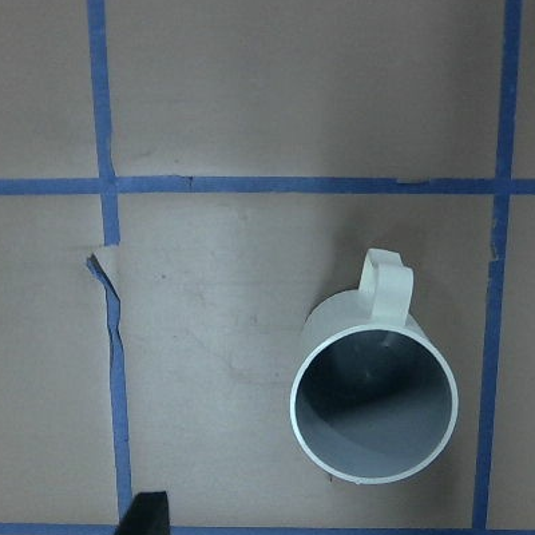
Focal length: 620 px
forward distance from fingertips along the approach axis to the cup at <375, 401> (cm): 22.7
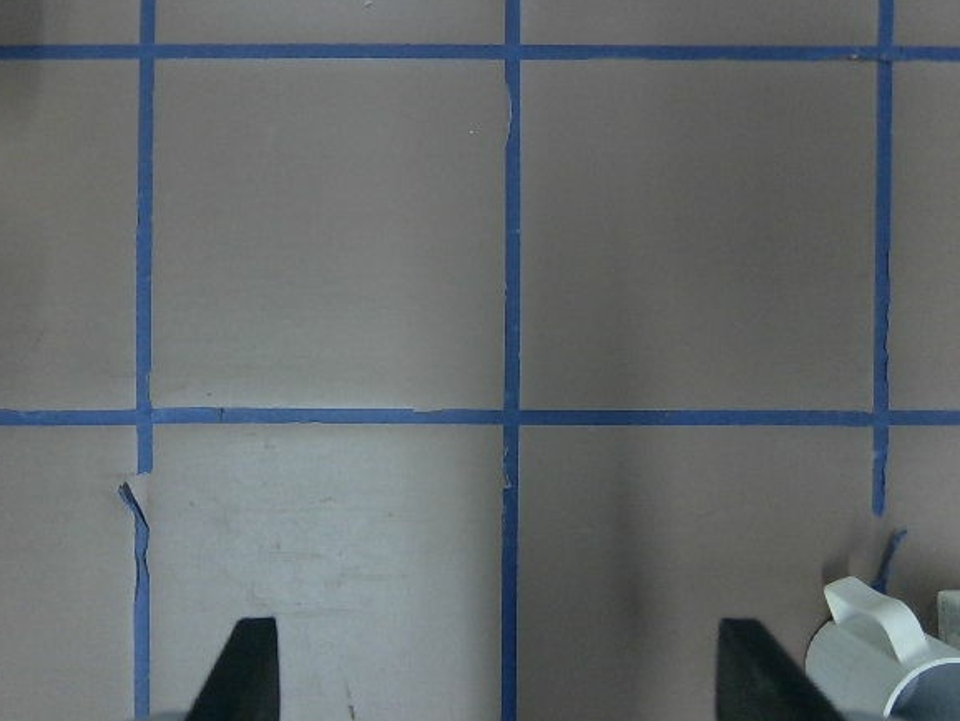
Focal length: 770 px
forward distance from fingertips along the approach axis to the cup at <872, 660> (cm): 26.0
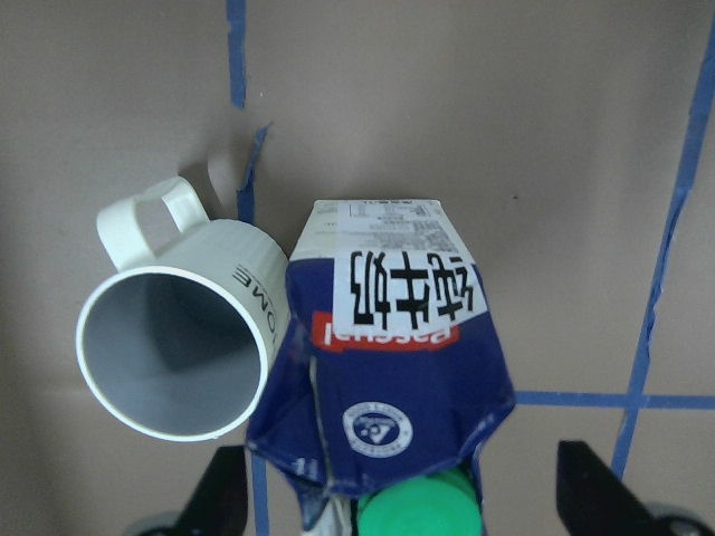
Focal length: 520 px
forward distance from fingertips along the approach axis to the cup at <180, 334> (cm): 13.2
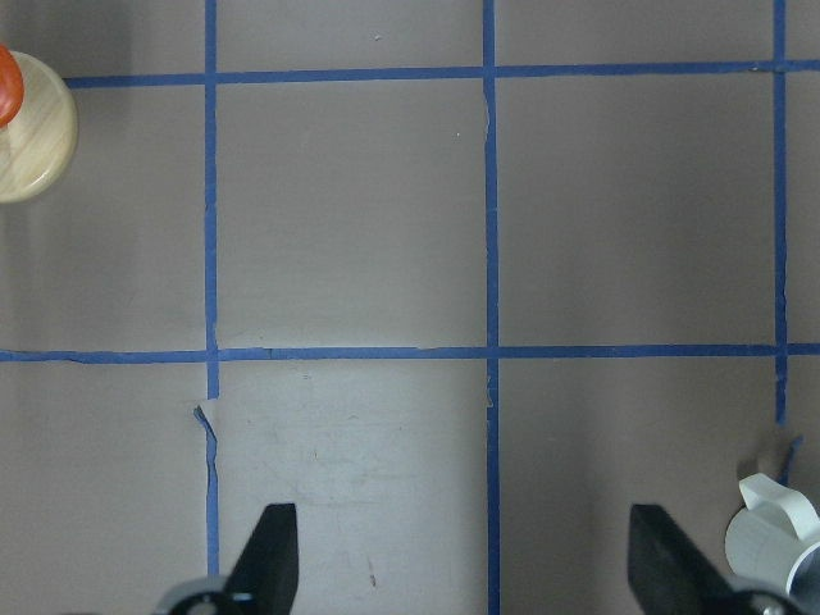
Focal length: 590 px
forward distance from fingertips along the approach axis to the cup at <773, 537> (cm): 26.2
